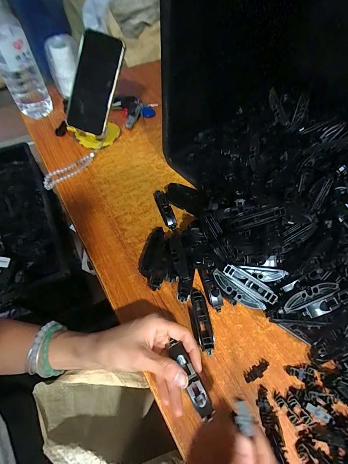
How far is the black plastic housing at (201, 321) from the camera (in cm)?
32.3
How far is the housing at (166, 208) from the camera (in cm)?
42.1
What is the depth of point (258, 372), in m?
0.298
